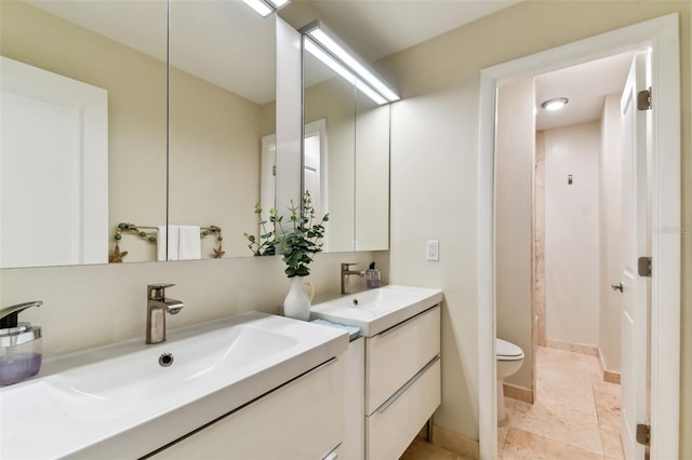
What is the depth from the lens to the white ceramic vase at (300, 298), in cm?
128.3
